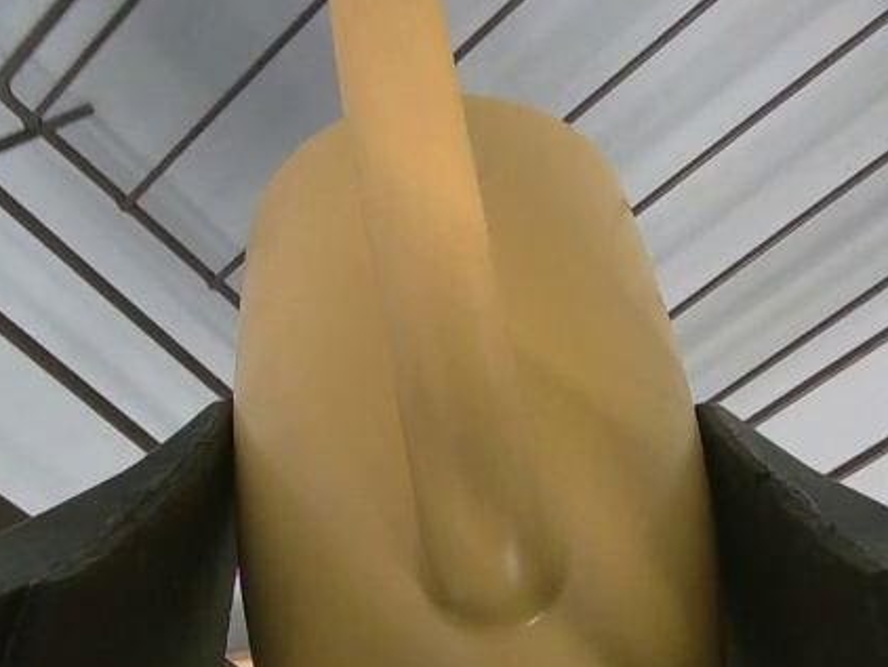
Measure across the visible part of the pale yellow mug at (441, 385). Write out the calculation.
Actual span ≈ 6.4 cm
Edges: (237, 401), (680, 368)
Span in the image = √((680 − 237)² + (401 − 368)²) = 444 px
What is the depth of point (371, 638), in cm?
9.0
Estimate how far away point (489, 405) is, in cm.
8.8
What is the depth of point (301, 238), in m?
0.122
